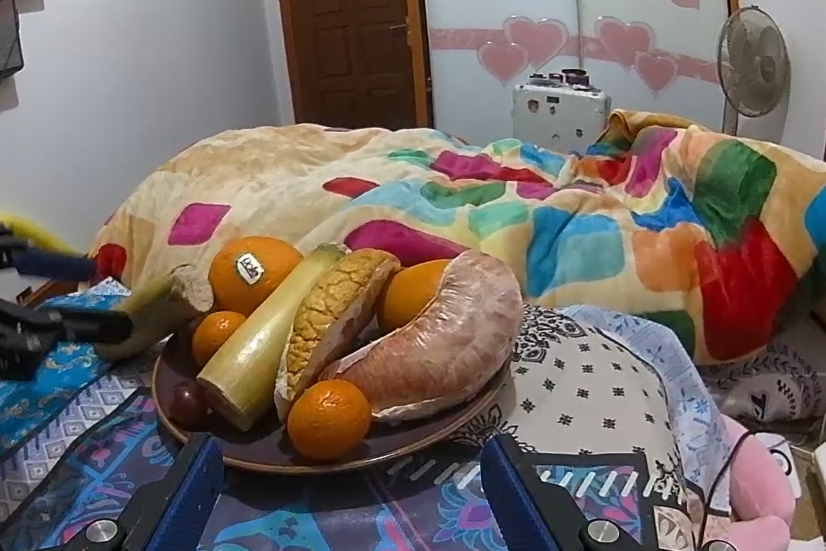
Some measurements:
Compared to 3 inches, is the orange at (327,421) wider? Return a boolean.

False

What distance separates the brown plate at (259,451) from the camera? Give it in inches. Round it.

7 inches.

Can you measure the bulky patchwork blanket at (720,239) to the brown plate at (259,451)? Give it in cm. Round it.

58 centimeters.

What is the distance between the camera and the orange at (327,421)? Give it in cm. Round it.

16 centimeters.

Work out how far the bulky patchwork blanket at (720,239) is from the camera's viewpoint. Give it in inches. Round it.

16 inches.

